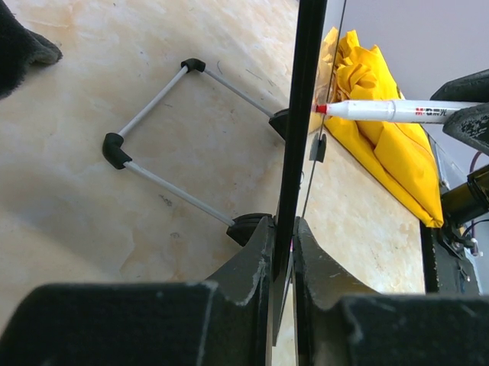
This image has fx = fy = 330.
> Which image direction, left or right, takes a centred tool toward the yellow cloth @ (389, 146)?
right
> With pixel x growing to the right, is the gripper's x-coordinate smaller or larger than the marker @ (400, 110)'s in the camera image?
smaller
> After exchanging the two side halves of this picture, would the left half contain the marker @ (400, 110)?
yes
